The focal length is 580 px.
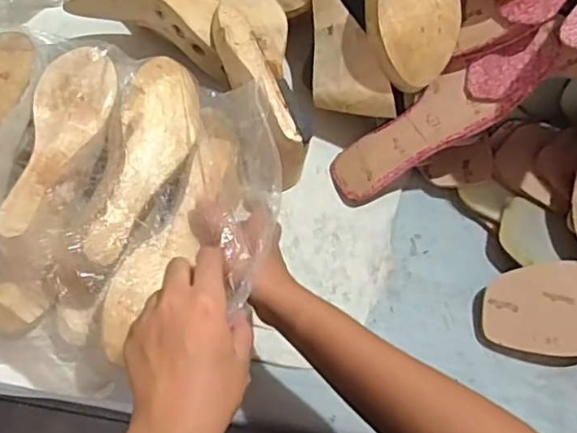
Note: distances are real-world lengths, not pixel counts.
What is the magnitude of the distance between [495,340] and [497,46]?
0.921 feet

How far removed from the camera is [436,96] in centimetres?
60.1

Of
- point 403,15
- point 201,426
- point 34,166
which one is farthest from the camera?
point 403,15

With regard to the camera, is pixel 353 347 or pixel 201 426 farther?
pixel 353 347

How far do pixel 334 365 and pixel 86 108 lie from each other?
1.031ft

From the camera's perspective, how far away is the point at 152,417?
0.319m

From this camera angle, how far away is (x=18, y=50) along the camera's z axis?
540 millimetres

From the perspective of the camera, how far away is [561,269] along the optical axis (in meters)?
0.596

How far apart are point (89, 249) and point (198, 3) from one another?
31.4cm

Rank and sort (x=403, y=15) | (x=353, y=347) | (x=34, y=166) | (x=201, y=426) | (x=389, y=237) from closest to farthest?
(x=201, y=426) < (x=353, y=347) < (x=34, y=166) < (x=403, y=15) < (x=389, y=237)

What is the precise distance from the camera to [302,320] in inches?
17.27

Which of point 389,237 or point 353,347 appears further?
point 389,237

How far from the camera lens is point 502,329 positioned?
60.2cm

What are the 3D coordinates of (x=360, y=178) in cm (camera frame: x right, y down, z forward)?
(7.2, -4.1, 62.7)

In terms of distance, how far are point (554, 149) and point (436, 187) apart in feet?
0.394

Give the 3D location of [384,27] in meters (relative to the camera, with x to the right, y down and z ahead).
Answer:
(0.087, -0.177, 0.550)

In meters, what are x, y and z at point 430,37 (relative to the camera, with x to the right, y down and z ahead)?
(0.130, -0.168, 0.559)

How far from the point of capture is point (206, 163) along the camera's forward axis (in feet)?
1.678

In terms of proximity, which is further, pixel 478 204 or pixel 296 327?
pixel 478 204

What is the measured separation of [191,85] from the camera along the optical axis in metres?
0.555

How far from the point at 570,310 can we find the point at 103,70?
499 millimetres

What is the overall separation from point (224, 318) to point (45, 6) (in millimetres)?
548

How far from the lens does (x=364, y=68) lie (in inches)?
23.72
